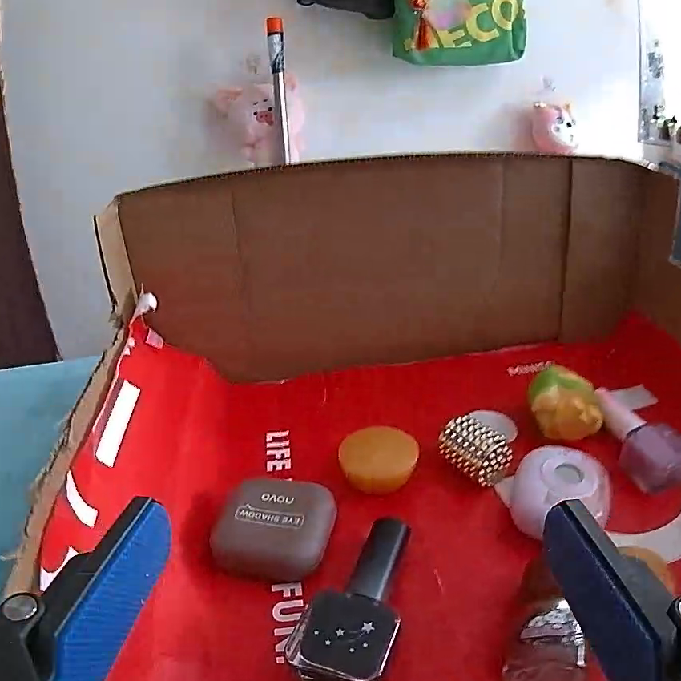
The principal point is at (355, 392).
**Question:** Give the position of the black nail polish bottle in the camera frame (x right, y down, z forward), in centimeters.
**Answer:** (-0.1, 8.7, 15.1)

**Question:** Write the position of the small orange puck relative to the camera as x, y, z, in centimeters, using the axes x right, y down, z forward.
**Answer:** (1.2, 4.2, 22.6)

